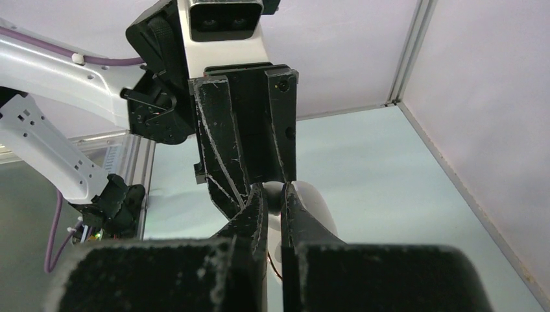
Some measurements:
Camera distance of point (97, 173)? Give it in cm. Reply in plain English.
Point (97, 173) has a depth from the camera of 48.7cm.
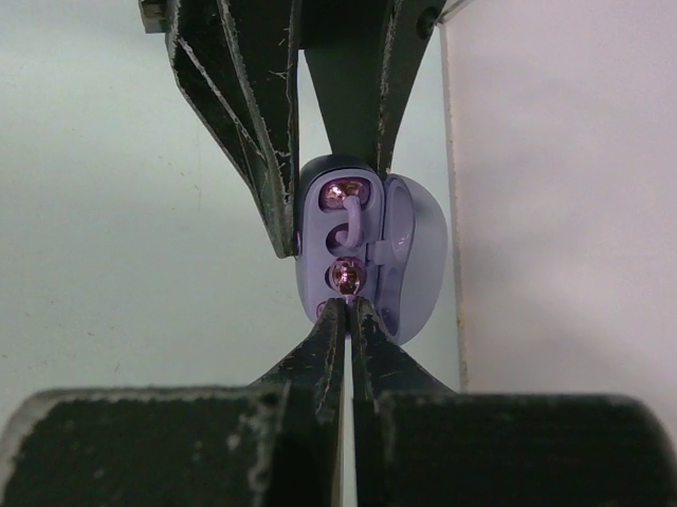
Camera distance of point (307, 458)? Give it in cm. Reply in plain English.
Point (307, 458) has a depth from the camera of 4.4cm.
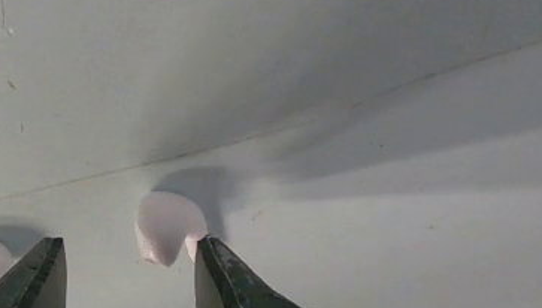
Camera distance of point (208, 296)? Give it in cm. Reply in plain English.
Point (208, 296) has a depth from the camera of 11.9cm.
